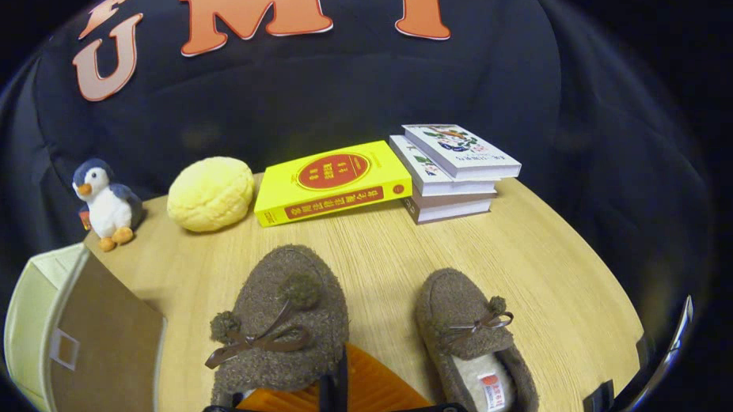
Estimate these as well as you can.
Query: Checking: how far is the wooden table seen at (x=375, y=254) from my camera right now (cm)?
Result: 35.9 centimeters.
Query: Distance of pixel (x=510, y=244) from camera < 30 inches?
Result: Yep.
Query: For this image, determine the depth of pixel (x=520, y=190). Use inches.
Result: 20.0 inches.
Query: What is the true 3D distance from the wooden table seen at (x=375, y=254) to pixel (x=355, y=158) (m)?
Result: 0.225 meters.
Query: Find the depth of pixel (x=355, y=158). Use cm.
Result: 48.8 centimeters.
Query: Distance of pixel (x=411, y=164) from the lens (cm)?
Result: 46.4 centimeters.
